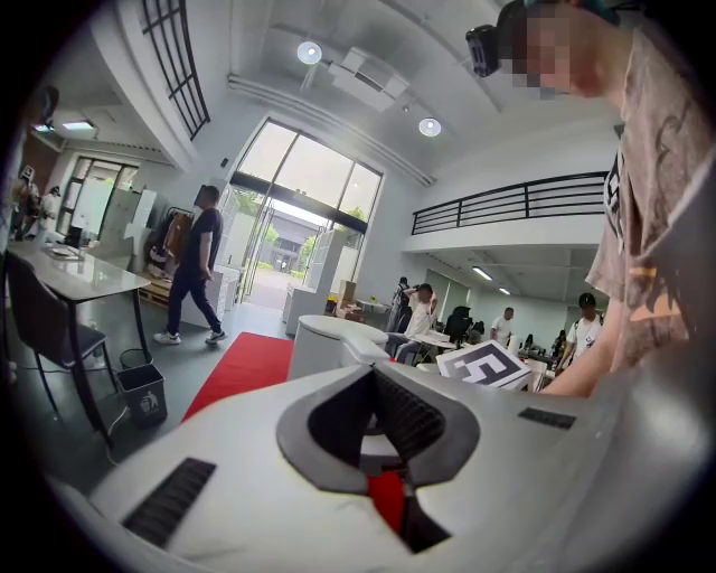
How far does the camera sit from the spot at (288,214)? Measure in metres.
3.45 m

Check which of the spot at (515,351) and the spot at (404,236) is farther from the camera.
the spot at (404,236)

Please report the distance between the lens and the spot at (488,226). Measure in metres.
2.49 m

